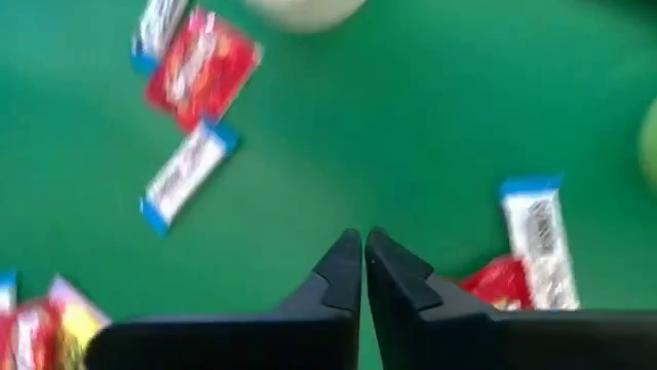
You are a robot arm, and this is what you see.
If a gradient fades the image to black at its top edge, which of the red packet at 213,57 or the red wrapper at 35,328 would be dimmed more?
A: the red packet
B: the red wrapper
A
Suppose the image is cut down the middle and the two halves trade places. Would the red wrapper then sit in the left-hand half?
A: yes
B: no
B
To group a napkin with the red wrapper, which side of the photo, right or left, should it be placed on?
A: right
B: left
B
